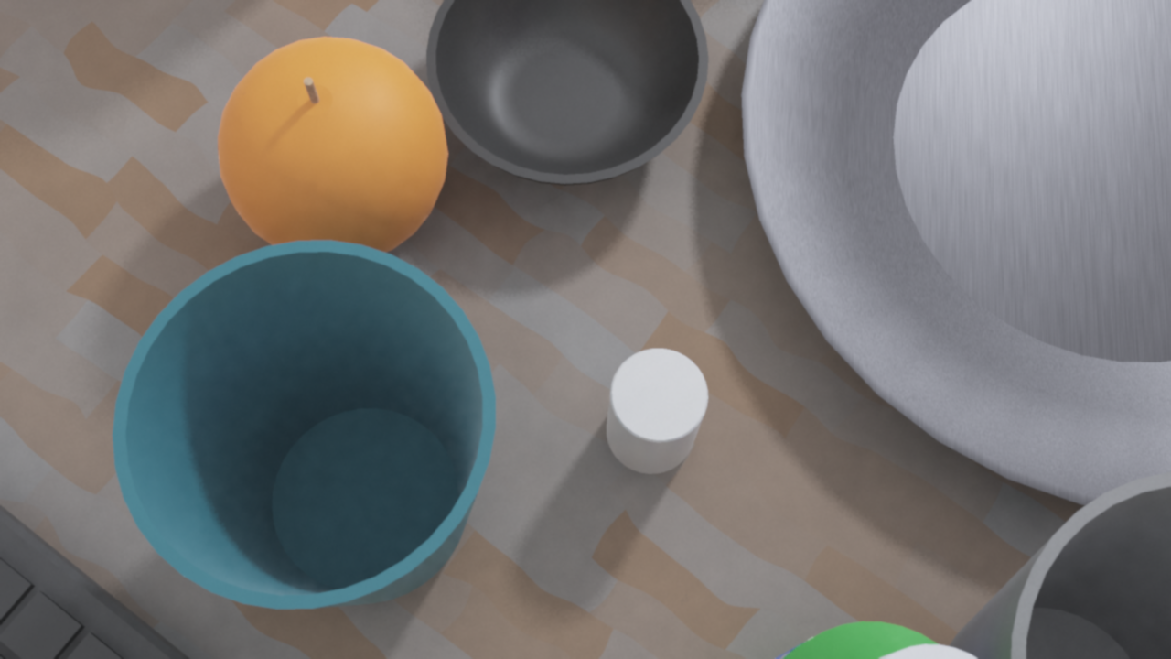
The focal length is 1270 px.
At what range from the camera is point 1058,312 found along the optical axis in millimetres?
399

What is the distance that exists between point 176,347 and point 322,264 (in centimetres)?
4.0

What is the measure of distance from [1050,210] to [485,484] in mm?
201

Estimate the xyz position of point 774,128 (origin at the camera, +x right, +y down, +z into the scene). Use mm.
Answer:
(59, -63, 401)

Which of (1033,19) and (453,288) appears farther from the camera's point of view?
(1033,19)

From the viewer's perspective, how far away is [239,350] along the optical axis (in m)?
0.328

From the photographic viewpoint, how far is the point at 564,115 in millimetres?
419

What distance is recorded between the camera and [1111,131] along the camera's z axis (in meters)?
0.420

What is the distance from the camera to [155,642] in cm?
35.3

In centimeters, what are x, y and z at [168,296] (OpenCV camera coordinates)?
(-13.1, -1.0, 40.1)

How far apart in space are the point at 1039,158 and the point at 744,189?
9.7 centimetres

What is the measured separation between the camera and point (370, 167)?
1.167 feet

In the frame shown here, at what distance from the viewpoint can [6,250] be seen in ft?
1.329

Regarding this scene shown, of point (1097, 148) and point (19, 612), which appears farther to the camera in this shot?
point (1097, 148)

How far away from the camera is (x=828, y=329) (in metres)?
0.376

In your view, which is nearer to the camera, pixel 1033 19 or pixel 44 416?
pixel 44 416

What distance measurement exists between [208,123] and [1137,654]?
32.9 centimetres
